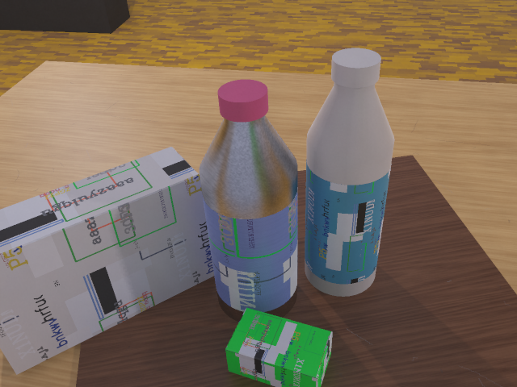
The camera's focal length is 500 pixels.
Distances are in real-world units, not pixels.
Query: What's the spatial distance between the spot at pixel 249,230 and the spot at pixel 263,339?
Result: approx. 7.9cm
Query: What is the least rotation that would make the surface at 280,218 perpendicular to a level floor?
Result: approx. 0°
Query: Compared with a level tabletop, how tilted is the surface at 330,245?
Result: approx. 90°
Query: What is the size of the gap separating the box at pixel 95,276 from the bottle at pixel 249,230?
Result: approx. 0.8cm
